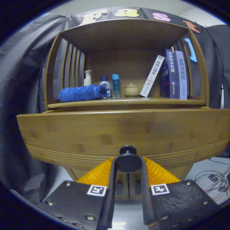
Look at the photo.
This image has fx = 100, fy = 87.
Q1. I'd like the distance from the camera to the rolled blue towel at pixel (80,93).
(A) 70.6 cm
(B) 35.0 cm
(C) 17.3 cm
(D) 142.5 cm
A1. B

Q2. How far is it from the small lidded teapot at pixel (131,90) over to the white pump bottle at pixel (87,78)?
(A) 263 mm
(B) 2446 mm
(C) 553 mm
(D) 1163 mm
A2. A

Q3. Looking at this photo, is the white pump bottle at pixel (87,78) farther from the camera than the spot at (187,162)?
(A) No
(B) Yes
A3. B

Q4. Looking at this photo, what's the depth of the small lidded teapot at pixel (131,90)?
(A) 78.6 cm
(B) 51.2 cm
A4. B

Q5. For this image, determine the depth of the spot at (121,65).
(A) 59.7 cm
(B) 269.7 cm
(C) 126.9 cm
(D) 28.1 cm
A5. A

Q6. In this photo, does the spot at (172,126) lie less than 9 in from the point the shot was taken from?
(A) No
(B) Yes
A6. B

